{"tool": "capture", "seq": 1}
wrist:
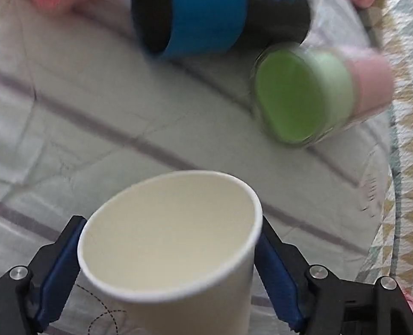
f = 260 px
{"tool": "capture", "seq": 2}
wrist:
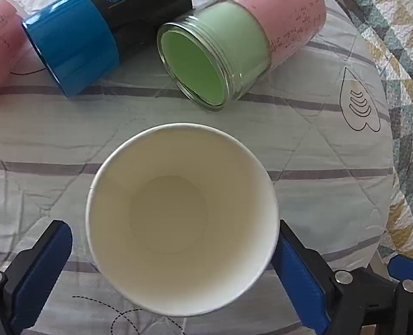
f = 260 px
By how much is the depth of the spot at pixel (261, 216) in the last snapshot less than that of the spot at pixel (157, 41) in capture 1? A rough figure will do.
0.04 m

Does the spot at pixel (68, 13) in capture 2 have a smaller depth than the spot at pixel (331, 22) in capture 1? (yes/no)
yes

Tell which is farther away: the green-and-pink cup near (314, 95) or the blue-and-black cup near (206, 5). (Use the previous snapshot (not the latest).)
the green-and-pink cup

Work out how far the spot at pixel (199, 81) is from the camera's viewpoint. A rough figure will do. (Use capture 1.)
about 0.17 m

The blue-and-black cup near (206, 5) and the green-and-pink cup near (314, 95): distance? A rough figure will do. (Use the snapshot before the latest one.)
about 0.08 m

